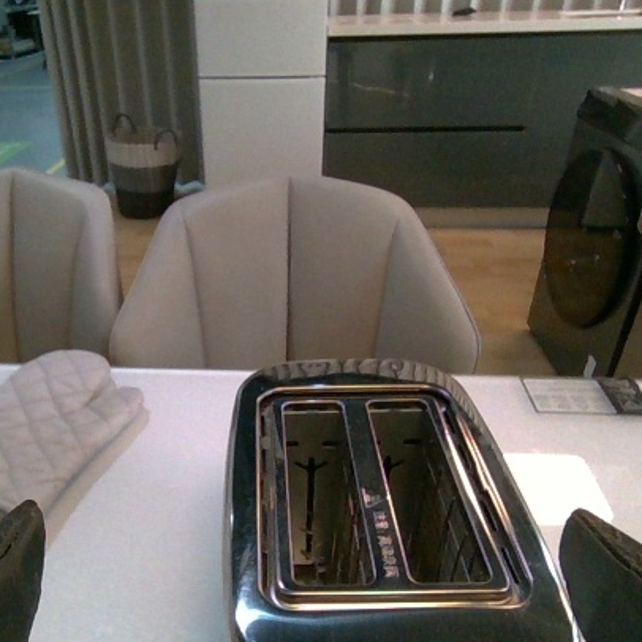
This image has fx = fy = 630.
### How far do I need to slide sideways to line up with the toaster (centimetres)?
right: 5.5

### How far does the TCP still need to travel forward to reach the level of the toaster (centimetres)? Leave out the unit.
9.9

